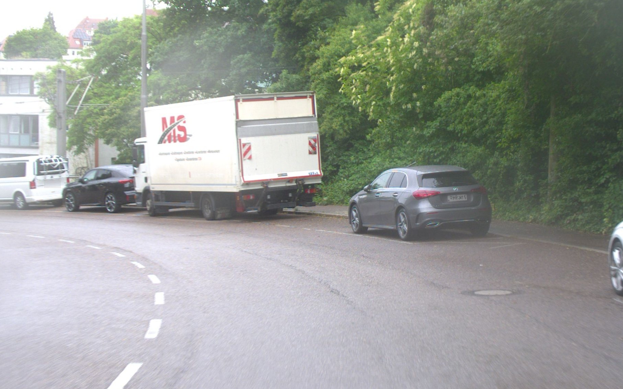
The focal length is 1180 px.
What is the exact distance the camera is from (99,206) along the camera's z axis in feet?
138

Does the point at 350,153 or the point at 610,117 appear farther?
the point at 350,153

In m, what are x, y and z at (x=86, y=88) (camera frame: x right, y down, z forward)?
(-12.90, -6.06, 67.49)

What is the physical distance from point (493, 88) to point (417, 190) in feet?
19.2

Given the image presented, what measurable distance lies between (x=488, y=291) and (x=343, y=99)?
75.8 ft

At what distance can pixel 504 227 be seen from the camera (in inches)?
946

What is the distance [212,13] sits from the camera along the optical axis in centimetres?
5945

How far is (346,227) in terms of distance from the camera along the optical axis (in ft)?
89.1

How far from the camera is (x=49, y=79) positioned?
69616mm

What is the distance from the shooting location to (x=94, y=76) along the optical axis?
68422mm

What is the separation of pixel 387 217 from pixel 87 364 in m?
13.9

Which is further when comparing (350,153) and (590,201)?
(350,153)

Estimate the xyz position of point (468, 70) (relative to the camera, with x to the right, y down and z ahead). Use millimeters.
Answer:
(3979, -3111, 29840)

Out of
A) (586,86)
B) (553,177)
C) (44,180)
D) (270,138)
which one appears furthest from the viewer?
(44,180)

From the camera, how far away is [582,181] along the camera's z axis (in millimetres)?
25332

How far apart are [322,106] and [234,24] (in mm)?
28278

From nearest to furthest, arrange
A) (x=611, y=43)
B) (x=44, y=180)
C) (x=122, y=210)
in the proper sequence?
1. (x=611, y=43)
2. (x=122, y=210)
3. (x=44, y=180)

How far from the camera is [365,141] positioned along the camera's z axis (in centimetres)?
3744

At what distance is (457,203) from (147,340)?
12831 millimetres

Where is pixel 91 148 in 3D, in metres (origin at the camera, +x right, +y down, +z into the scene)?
(-12.83, -2.65, 68.74)

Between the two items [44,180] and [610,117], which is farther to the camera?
[44,180]

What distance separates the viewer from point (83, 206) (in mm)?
42247

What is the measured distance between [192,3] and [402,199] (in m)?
41.7
